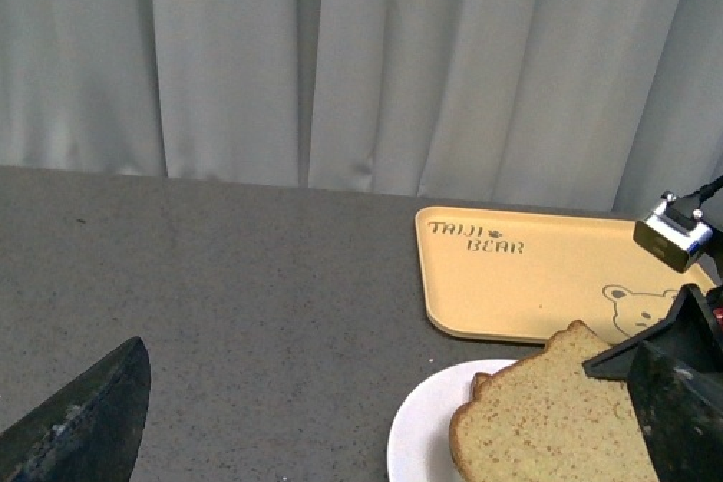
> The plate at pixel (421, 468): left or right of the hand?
right
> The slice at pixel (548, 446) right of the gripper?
yes
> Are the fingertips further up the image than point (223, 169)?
no
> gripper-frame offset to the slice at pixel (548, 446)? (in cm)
right 12.0 cm / down 20.4 cm / forward 15.9 cm
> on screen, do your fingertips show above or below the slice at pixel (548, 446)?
above
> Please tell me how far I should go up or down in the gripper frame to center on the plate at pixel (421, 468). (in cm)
down 24.0 cm
